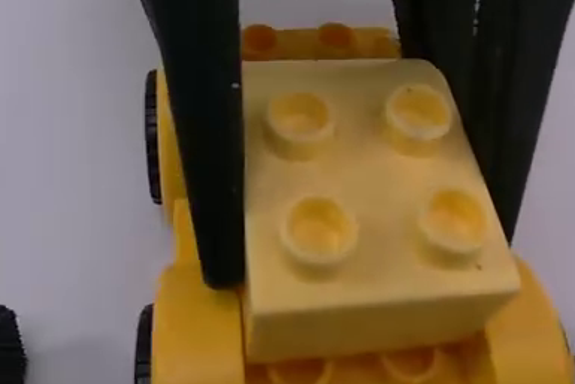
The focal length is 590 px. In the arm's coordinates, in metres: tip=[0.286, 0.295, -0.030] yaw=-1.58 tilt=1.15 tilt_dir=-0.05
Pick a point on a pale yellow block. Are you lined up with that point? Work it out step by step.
Pale yellow block: at (375, 192)
Spot straight below the gripper: (298, 338)
Error right in the picture ≈ 0.007 m
Error up in the picture ≈ 0.009 m
Picture right, in the arm's axes = (cos(yaw), sin(yaw)) = (cos(-1.58), sin(-1.58)) = (-0.009, -1.000)
Picture up, in the arm's axes = (-sin(yaw), cos(yaw)) = (1.000, -0.009)
Move = error right × picture right + error up × picture up = 0.007 × (-0.009, -1.000) + 0.009 × (1.000, -0.009) = (0.009, -0.007) m
New position = tip + move = (0.286, 0.295) + (0.009, -0.007) = (0.295, 0.288) m
Distance to move = √(0.009² + (-0.007)²) = 0.011 m
Lined up (within 0.02 m)? 0.011 < 0.02, so yes
